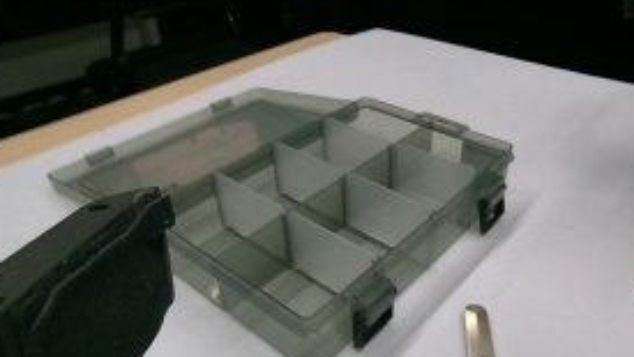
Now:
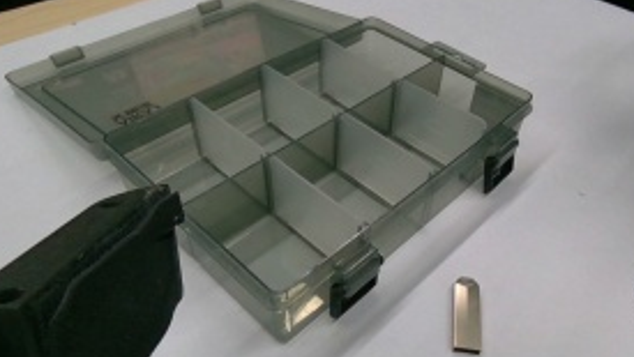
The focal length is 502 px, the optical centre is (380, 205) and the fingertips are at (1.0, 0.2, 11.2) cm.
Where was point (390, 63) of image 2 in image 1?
[385, 132]
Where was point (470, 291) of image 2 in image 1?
[479, 316]
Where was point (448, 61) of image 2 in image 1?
[435, 125]
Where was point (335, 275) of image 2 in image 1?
[355, 303]
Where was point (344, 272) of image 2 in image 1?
[363, 301]
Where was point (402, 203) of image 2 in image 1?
[408, 239]
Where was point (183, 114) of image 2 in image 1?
[208, 187]
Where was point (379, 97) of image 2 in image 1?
[378, 160]
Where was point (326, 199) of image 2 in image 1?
[341, 241]
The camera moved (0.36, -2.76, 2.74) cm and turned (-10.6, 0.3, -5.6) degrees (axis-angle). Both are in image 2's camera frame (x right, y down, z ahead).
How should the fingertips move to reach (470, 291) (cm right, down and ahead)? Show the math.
Same point in image 1: (479, 316)
Lens distortion: small
Corrected for the turn = (479, 316) rotated by (10.6, -0.3, 5.6) degrees = (467, 230)
Disparity in y = 230 - 291 = -61 px
Pixels from centre = 230 - 205 = 25 px
Depth = (focal length · move down - pixels from centre · move ahead) / disparity = (502 · (-2.76) - 25 · 2.74) / (-61) = (-1385.52 - 68.5) / (-61) = -1454.02 / (-61) = 23.8 cm
Right of the camera = (x - centre x) · depth / focal length = (470 - 380) · 23.8 / 502 = 4.3 cm
Down from the camera = (y - centre y) · depth / focal length = (291 - 205) · 23.8 / 502 = 4.1 cm
Offset = (right, down, depth) - fingertips = (4.3, 4.1, 23.8) - (1.0, 0.2, 11.2) = (3.3, 3.9, 12.6) cm
If I closed now, would that point be between the fingertips? no
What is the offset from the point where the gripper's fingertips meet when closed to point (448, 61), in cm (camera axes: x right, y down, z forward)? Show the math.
Same point in image 1: (435, 125)
Lens distortion: small
Corrected for the turn = (435, 125) rotated by (10.6, -0.3, 5.6) degrees = (447, 32)
Disparity in y = 32 - 61 = -29 px
Pixels from centre = 32 - 205 = -173 px
Depth = (focal length · move down - pixels from centre · move ahead) / disparity = (502 · (-2.76) - (-173) · 2.74) / (-29) = (-1385.52 - (-474.02)) / (-29) = -911.5 / (-29) = 31.4 cm
Right of the camera = (x - centre x) · depth / focal length = (448 - 380) · 31.4 / 502 = 4.3 cm
Down from the camera = (y - centre y) · depth / focal length = (61 - 205) · 31.4 / 502 = -9.0 cm
Offset = (right, down, depth) - fingertips = (4.3, -9.0, 31.4) - (1.0, 0.2, 11.2) = (3.3, -9.2, 20.2) cm
If I closed now, would that point be between the fingertips? no
